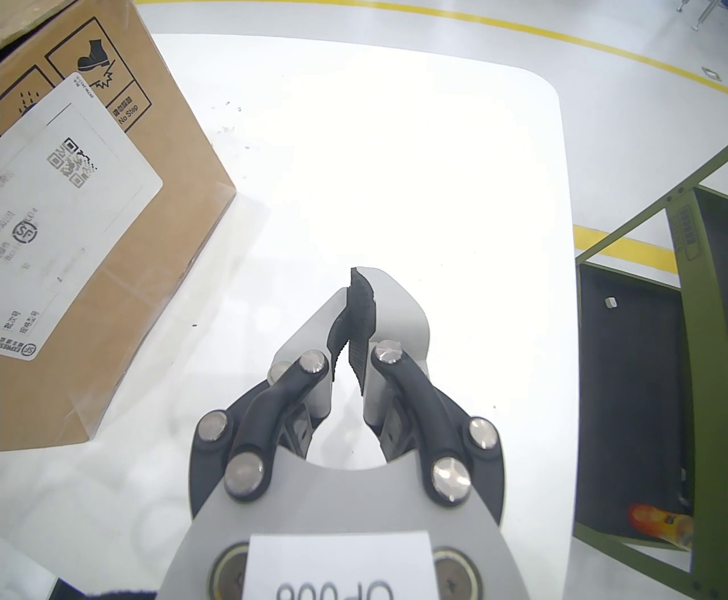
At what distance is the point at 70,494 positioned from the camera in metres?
0.172

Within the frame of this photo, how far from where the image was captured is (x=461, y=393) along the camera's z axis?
0.622 ft

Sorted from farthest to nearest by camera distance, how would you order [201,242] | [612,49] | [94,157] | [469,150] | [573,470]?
[612,49] > [469,150] > [201,242] > [573,470] > [94,157]

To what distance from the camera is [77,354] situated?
0.161 metres

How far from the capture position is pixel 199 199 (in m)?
0.220

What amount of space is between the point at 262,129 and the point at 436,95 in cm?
20.1

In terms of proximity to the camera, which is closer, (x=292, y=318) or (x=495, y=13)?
(x=292, y=318)

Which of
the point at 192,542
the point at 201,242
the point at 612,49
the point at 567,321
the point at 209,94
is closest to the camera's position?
the point at 192,542

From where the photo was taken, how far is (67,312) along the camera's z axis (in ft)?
0.489

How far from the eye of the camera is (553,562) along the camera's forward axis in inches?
5.85

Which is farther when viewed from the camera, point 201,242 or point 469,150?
point 469,150

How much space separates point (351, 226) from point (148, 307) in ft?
0.567

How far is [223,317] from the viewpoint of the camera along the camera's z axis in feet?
0.714

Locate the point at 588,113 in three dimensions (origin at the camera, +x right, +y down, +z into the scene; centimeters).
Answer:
(113.4, -84.5, 119.3)

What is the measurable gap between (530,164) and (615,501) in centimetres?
78.4

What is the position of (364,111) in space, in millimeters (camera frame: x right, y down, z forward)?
(14, -198, 298)

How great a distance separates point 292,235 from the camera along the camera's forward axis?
24.3cm

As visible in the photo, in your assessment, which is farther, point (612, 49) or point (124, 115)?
point (612, 49)

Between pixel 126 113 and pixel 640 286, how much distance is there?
1.132 meters

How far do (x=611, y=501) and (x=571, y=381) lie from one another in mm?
688

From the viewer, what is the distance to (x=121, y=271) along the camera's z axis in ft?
0.576

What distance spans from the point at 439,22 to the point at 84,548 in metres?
2.317

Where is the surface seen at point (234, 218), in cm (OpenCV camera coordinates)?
(-10.9, -6.6, 25.2)
